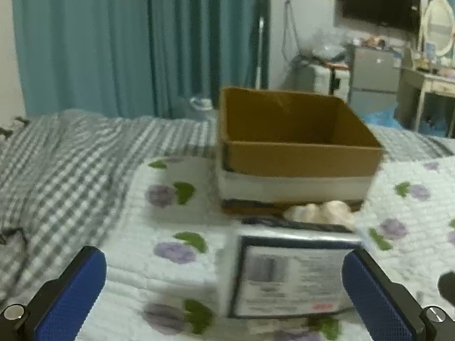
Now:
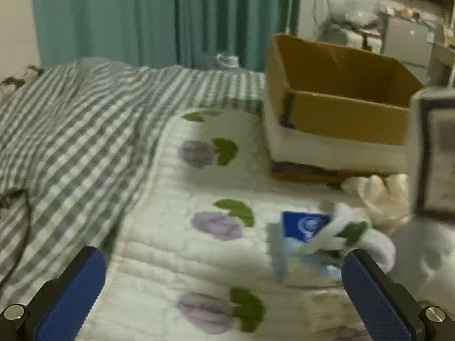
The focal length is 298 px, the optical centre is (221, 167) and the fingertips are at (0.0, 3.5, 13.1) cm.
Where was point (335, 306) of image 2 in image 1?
[270, 314]
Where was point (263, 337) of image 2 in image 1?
[209, 338]
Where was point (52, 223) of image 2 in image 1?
[44, 253]
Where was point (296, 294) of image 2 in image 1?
[238, 303]
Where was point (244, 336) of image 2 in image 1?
[194, 336]
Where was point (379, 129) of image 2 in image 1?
[315, 165]
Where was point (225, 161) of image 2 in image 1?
[183, 201]
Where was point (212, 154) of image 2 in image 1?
[172, 195]
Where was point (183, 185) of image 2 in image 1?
[148, 221]
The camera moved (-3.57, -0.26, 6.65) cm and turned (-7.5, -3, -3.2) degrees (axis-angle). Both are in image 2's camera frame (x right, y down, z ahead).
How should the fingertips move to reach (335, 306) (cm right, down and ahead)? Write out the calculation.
Same point in image 1: (270, 314)
Lens distortion: too large to triangulate
Depth by eye: about 20.7 cm
Right of the camera: about 9.1 cm
Down from the camera: about 11.1 cm
Offset = (right, down, depth) - fingertips = (9.1, 11.1, 20.7) - (0.0, 3.5, 13.1) = (9.1, 7.6, 7.6) cm
Would closing now pinch that exact spot? no
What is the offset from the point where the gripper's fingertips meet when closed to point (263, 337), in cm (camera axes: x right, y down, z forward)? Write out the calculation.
Same point in image 1: (209, 338)
Lens distortion: large, but it has little effect on this depth
With the camera's turn undone = (209, 338) rotated by (7.5, 3, 3.2) degrees = (217, 289)
Disparity in y = 289 - 337 = -48 px
Pixels from centre = 289 - 167 = 122 px
Depth = (focal length * move down - pixels from centre * move ahead) / disparity = (298 * (-0.26) - 122 * 6.65) / (-48) = (-77.48 - 811.3) / (-48) = -888.78 / (-48) = 18.5 cm
Right of the camera: about 2.9 cm
Down from the camera: about 12.1 cm
Offset = (right, down, depth) - fingertips = (2.9, 12.1, 18.5) - (0.0, 3.5, 13.1) = (2.9, 8.6, 5.4) cm
Would closing now pinch that exact spot? no
